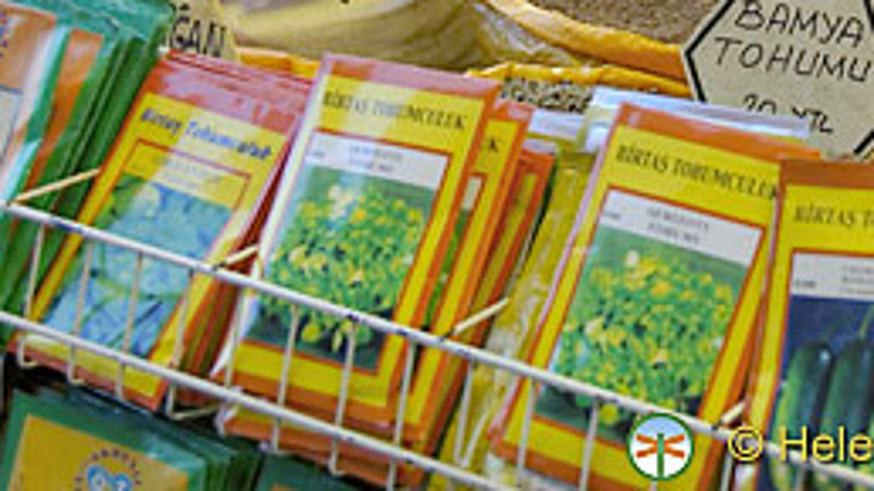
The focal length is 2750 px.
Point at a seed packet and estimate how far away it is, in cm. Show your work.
Location: (357, 235)
Edge pixels: (296, 408), (418, 69)
Apparent span = √((418 − 296)² + (408 − 69)²) = 360 px
Real span ≈ 18.2 cm
Distance = focal length × real span ÷ apparent span = 2750 × 18.2 ÷ 360 = 139.0 cm
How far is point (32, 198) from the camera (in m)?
1.440
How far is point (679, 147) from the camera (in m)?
1.377
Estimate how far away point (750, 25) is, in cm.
160.6
